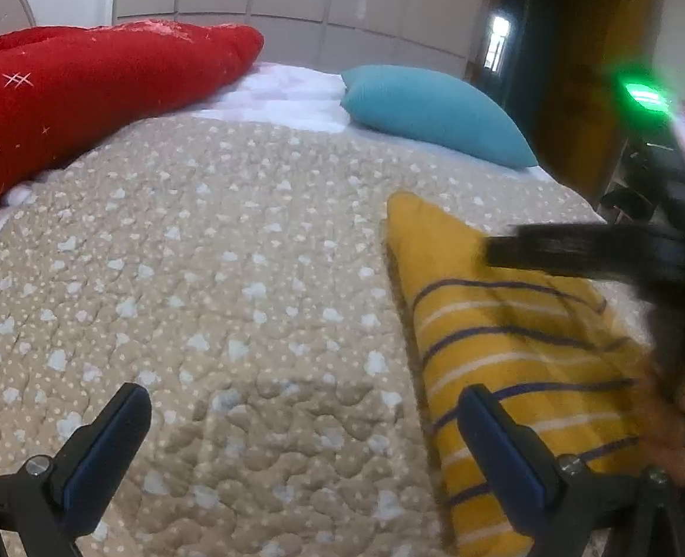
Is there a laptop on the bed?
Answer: No, there's no laptop in view on the bed.
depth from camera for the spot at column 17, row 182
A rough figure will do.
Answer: 28cm
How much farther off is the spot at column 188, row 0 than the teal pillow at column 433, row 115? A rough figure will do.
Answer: 83cm
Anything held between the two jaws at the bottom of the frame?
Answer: No, nothing between them
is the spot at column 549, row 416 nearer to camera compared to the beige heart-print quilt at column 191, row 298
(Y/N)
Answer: Y
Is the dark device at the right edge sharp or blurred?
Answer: It's blurred, while most of the bed looks reasonably clear.
